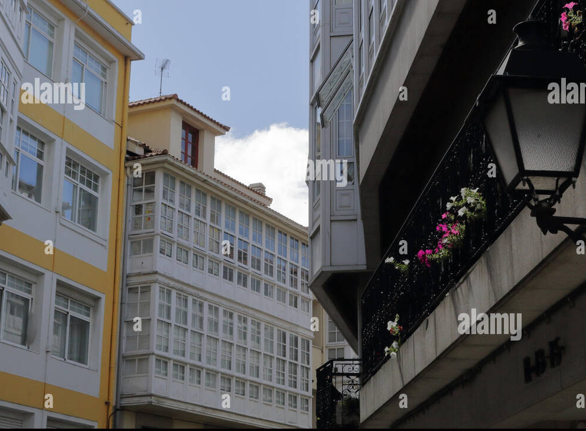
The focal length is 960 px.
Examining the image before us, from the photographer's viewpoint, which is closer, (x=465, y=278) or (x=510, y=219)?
(x=510, y=219)

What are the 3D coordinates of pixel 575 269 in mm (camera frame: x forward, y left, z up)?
(5509, -1632, -311)

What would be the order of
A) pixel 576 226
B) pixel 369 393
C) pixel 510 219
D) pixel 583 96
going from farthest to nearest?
pixel 369 393
pixel 510 219
pixel 576 226
pixel 583 96

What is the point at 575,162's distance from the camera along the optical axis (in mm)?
3961

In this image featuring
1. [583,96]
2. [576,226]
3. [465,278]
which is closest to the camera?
[583,96]

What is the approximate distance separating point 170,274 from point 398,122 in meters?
20.7

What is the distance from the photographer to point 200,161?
37.3 meters

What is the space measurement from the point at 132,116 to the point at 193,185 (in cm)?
554

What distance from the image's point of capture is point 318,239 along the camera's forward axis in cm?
1638

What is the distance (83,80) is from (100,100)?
0.94 metres

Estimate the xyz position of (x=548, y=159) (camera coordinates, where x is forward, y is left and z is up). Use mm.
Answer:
(3961, -1064, 231)

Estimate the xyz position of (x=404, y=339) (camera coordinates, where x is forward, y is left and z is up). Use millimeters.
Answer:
(9695, -1134, -1250)

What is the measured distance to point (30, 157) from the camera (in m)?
23.0

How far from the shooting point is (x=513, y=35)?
30.0 feet

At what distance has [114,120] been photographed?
88.1ft

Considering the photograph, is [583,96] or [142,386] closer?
[583,96]

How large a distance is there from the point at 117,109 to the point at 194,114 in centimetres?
941

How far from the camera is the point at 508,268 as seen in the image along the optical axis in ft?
20.2

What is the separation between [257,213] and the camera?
118ft

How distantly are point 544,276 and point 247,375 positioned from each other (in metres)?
28.2

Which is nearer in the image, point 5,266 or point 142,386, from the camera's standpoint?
point 5,266

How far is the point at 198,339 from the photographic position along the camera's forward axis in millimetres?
31282

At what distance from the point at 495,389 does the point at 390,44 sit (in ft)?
14.0
